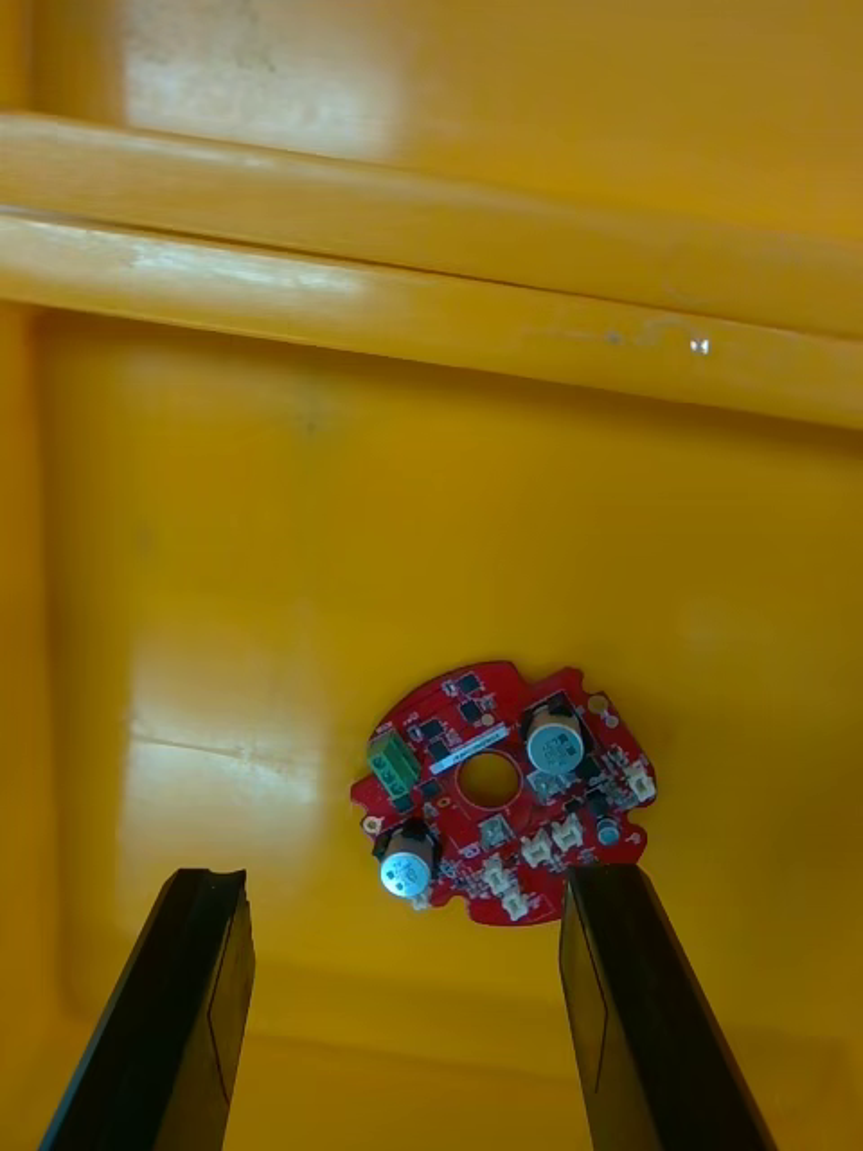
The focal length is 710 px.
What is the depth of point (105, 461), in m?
0.203
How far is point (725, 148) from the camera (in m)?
0.169
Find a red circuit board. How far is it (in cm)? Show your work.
Location: (441, 725)
Edge pixels: (434, 840), (617, 713)
Size in pixels = √((617 − 434)² + (840 − 713)²) = 223 px
Physical size ≈ 7.3 cm
Depth = focal length × physical size ÷ size in pixels = 710 × 7.3 ÷ 223 = 23.2 cm
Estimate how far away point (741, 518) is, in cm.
19.8
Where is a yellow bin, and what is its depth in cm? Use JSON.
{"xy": [286, 378], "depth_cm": 19.3}
